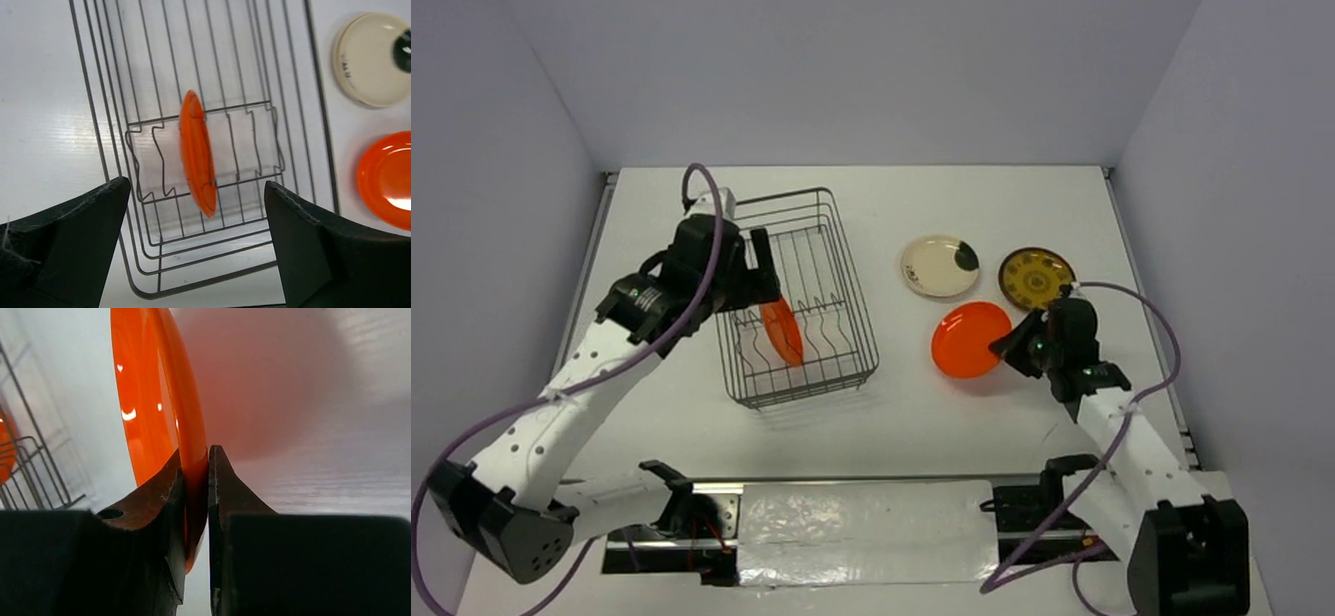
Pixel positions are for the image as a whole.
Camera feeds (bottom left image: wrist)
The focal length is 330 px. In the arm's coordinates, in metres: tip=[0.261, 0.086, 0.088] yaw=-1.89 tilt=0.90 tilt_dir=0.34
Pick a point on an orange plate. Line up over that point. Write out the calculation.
Orange plate: pixel (147, 378)
Going straight down, the gripper lands at: (268, 429)
Gap right in the picture ≈ -0.083 m
Gap up in the picture ≈ 0.027 m
Picture right, in the arm's axes = (cos(yaw), sin(yaw)) = (cos(-1.89), sin(-1.89)) = (-0.314, -0.949)
Picture up, in the arm's axes = (-sin(yaw), cos(yaw)) = (0.949, -0.314)
Move = gap right × picture right + gap up × picture up = -0.083 × (-0.314, -0.949) + 0.027 × (0.949, -0.314) = (0.052, 0.070) m
Goal = tip + move = (0.261, 0.086) + (0.052, 0.070) = (0.313, 0.156) m
Distance to move = √(0.052² + 0.070²) = 0.087 m
Lined up already (within 0.02 m)? 0.087 ≥ 0.02, so no
